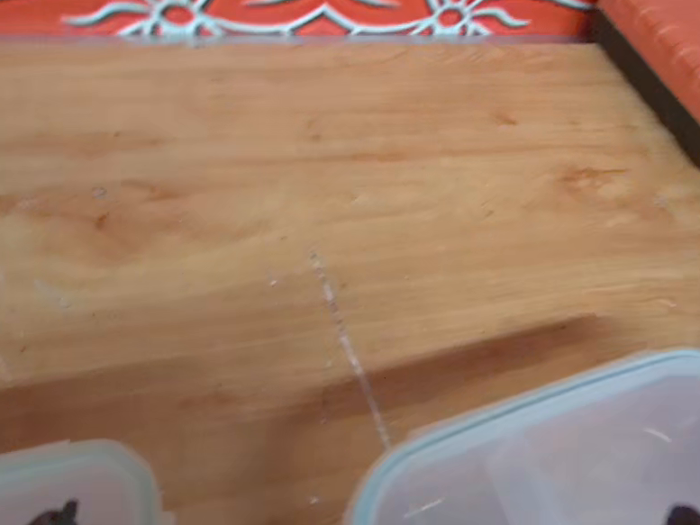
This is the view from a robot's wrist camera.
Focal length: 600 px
Input: What's the distance between the spot at pixel (431, 403) and the spot at pixel (522, 287)? Answer in centimeters. Round it.
Output: 10
Input: Estimate the real-world distance between the spot at pixel (240, 256) and the spot at pixel (606, 49). Answer in centimeters. Round it.
Output: 38
Input: For this image, determine the depth of the spot at pixel (522, 287). Answer in centimeters. Round it.
Output: 36
Input: I'd like the distance from the camera to the spot at pixel (622, 511). Answer in centimeters. Round it.
Output: 30
